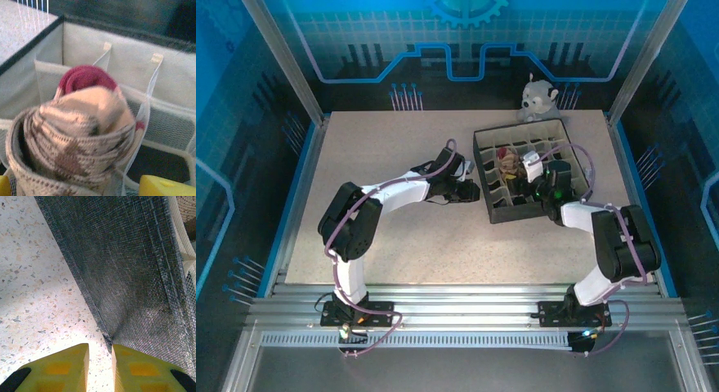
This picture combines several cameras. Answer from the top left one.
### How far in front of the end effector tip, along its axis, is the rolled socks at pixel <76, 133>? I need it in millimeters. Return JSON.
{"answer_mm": 13}

